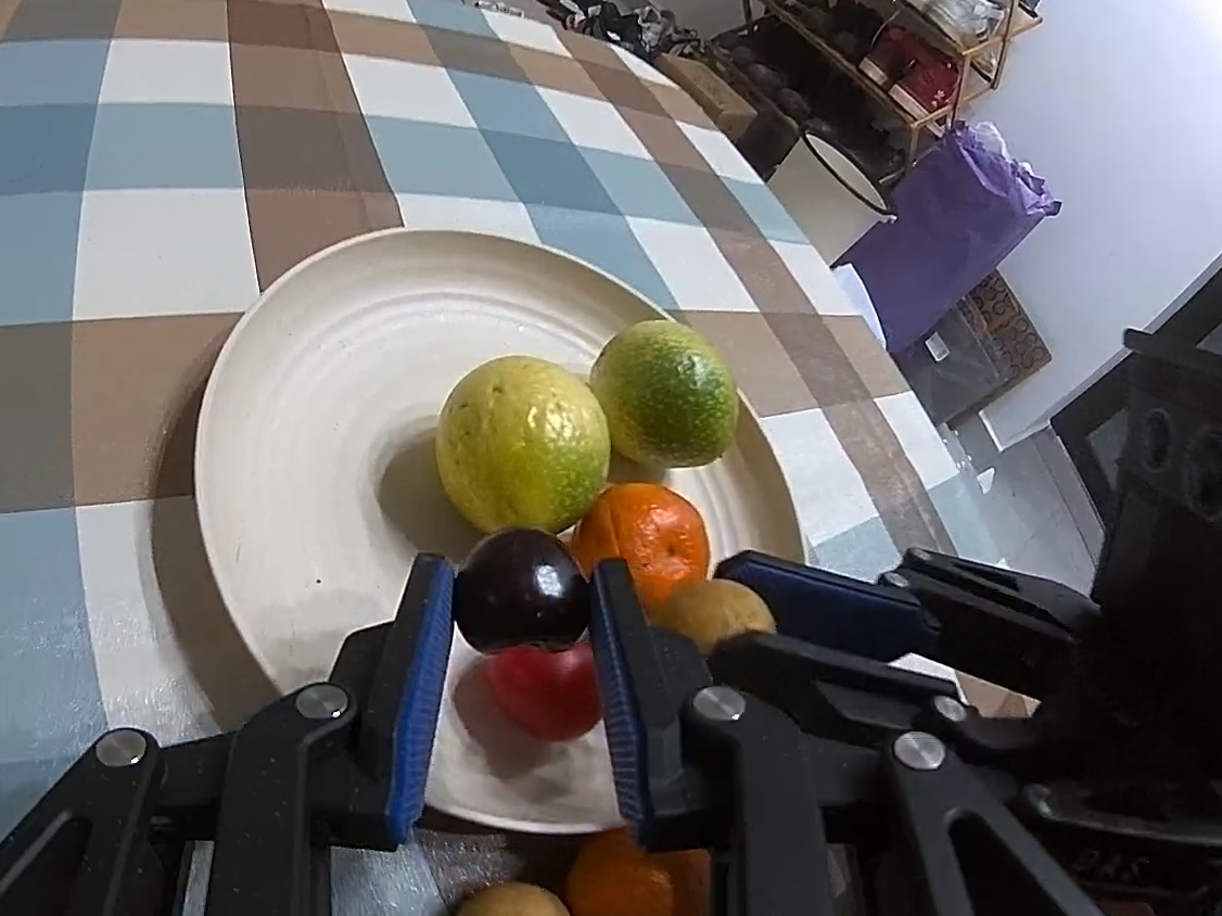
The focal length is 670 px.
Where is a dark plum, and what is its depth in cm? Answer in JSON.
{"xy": [518, 586], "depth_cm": 10.8}
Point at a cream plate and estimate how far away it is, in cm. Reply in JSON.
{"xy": [319, 493], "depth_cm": 19.2}
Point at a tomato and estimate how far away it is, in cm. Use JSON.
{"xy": [548, 695], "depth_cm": 16.1}
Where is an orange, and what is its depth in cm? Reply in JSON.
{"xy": [638, 910], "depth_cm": 12.8}
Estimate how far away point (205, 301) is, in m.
0.22
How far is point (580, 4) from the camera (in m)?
1.98
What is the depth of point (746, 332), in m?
0.34
